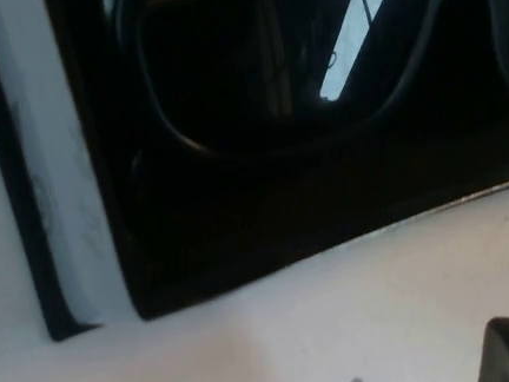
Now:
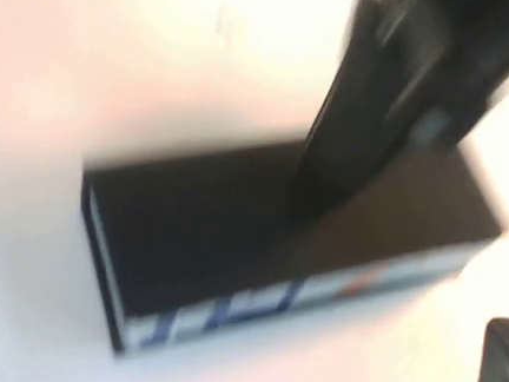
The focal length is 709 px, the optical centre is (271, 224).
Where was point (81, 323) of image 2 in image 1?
out of view
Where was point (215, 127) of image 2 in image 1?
out of view
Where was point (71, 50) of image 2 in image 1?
out of view
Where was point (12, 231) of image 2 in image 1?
out of view
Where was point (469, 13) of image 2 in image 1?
moved
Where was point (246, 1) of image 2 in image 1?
out of view
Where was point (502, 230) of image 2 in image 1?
out of view
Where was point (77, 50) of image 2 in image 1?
out of view
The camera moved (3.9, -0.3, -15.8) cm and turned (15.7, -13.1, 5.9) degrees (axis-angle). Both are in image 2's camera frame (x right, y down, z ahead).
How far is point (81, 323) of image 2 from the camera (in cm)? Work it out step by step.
Match in image 1: out of view, so can't triangulate
Depth by eye ≈ 30.6 cm
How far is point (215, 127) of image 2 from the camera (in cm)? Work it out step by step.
Match in image 1: out of view, so can't triangulate
Depth by eye ≈ 35.6 cm
